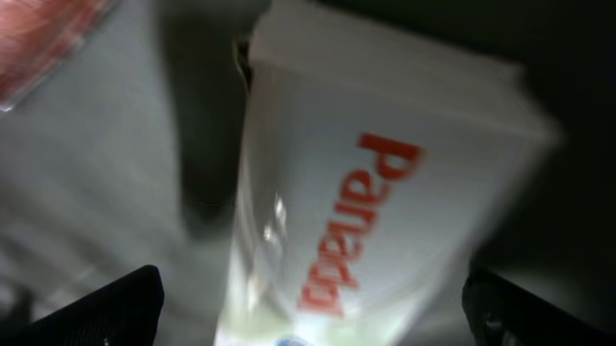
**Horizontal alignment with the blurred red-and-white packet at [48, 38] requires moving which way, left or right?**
Left, as far as I can tell.

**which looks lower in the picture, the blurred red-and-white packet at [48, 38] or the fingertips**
The fingertips are lower in the picture.

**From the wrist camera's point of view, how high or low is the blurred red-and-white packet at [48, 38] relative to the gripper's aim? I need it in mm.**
You need 69 mm up.

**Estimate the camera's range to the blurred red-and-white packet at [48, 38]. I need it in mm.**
Around 57 mm.

